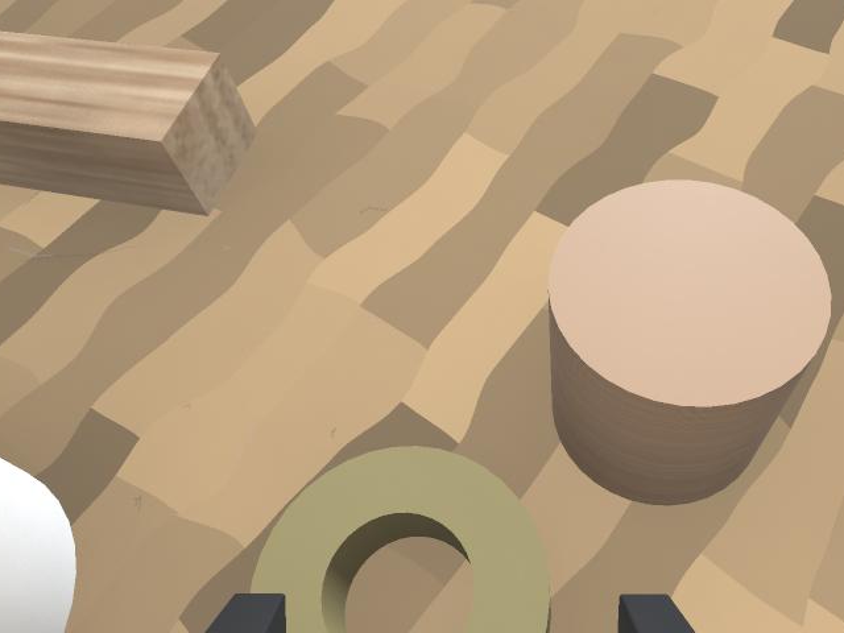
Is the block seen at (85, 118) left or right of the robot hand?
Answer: left
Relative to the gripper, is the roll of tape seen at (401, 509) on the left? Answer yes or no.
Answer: yes
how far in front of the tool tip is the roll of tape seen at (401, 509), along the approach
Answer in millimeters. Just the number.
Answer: 25
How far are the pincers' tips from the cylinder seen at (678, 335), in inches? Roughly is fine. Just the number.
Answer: 3
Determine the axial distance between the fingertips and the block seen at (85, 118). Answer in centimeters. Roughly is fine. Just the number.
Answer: 10
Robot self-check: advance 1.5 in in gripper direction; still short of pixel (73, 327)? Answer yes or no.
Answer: yes
